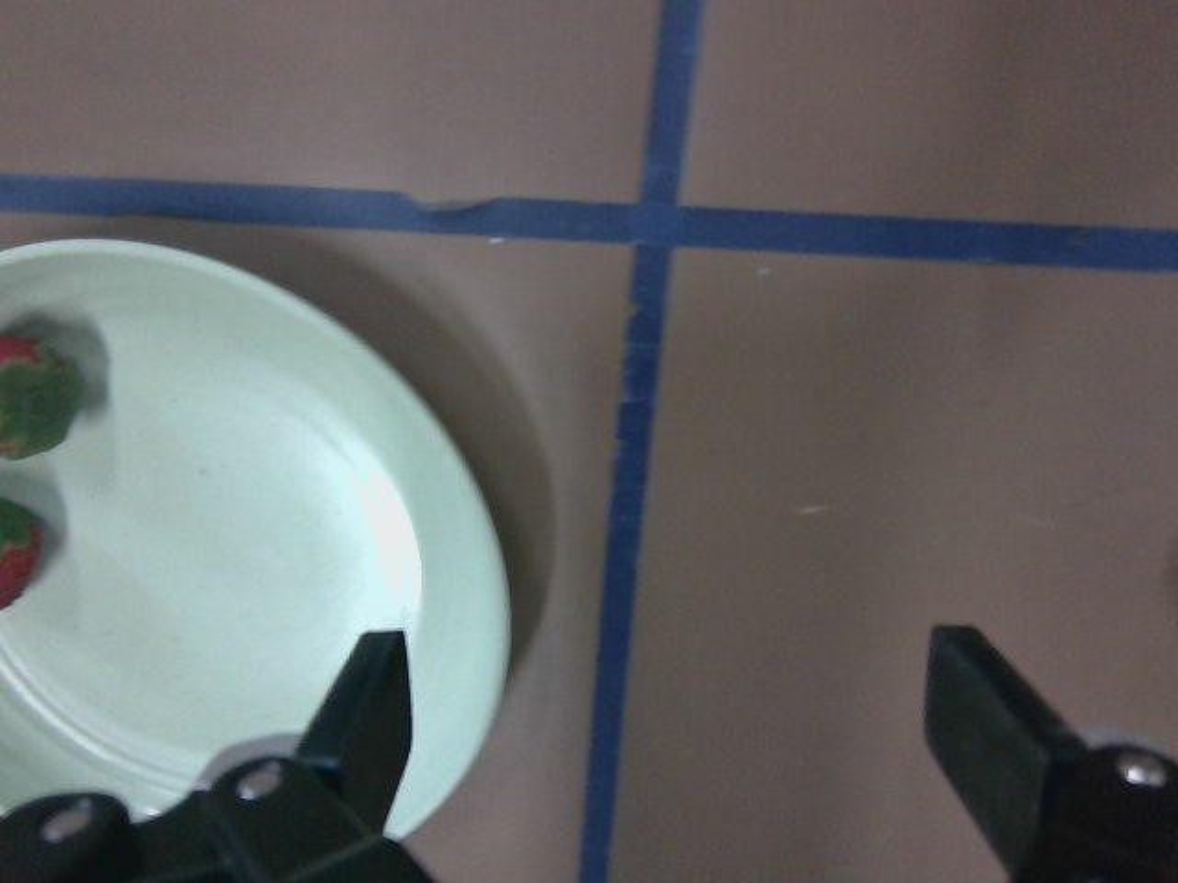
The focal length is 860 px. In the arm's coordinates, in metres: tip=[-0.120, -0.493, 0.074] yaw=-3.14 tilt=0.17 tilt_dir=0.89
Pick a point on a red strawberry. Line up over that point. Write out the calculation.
Red strawberry: at (19, 523)
Going straight down, the gripper lands at: (684, 486)
Gap right in the image ≈ -0.182 m
Gap up in the image ≈ -0.008 m
Image right, in the arm's axes = (cos(yaw), sin(yaw)) = (cos(-3.14), sin(-3.14)) = (-1.000, -0.002)
Image up, in the arm's axes = (-sin(yaw), cos(yaw)) = (0.002, -1.000)
Move = gap right × image right + gap up × image up = -0.182 × (-1.000, -0.002) + (-0.008) × (0.002, -1.000) = (0.182, 0.008) m
Goal = tip + move = (-0.120, -0.493) + (0.182, 0.008) = (0.062, -0.485) m
Distance to move = √(0.182² + 0.008²) = 0.182 m
Lined up before the move (within 0.02 m)? 0.182 ≥ 0.02, so no
